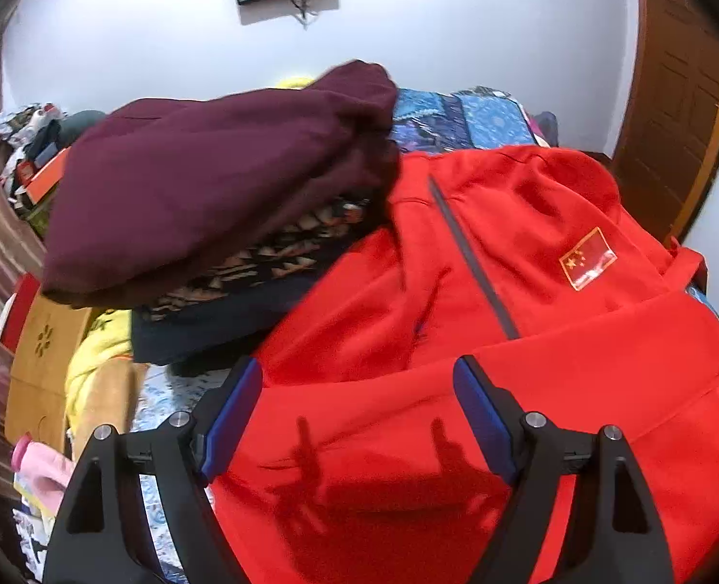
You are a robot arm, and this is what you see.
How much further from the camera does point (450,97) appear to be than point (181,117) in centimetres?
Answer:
Point (450,97) is farther by 40.0 centimeters.
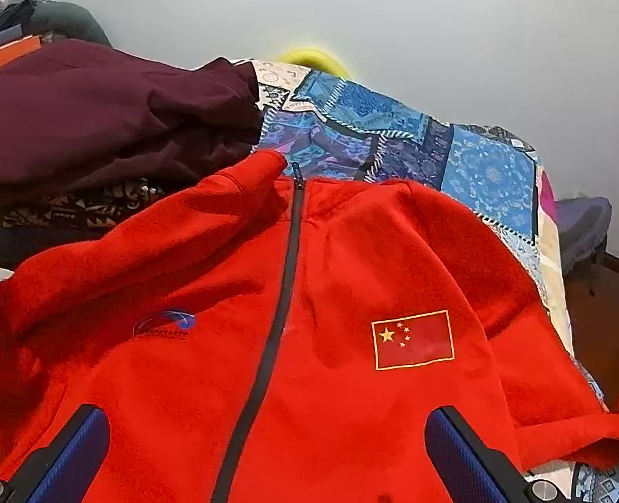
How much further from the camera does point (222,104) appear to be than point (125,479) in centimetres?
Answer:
Point (222,104) is farther by 9.4 centimeters.
